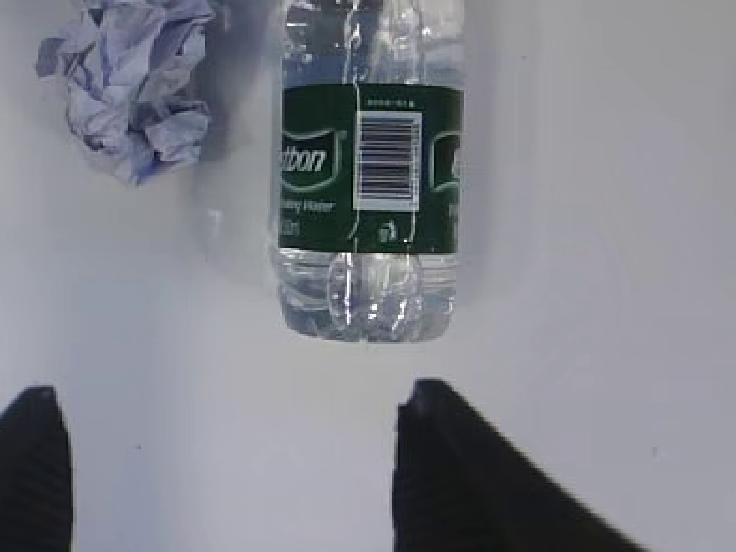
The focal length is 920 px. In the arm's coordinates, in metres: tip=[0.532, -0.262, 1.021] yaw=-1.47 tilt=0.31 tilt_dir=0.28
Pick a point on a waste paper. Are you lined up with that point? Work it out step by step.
Waste paper: at (136, 57)
Going straight down, the gripper lands at: (248, 208)
Error right in the picture ≈ -0.035 m
Error up in the picture ≈ 0.054 m
Picture right, in the arm's axes = (cos(yaw), sin(yaw)) = (cos(-1.47), sin(-1.47)) = (0.101, -0.995)
Picture up, in the arm's axes = (-sin(yaw), cos(yaw)) = (0.995, 0.101)
Move = error right * picture right + error up * picture up = -0.035 * (0.101, -0.995) + 0.054 * (0.995, 0.101) = (0.050, 0.040) m
Target = tip + move = (0.532, -0.262) + (0.050, 0.040) = (0.582, -0.222) m
Distance to move = sqrt(0.050^2 + 0.040^2) = 0.064 m
Lined up (within 0.02 m)? 0.064 >= 0.02, so no
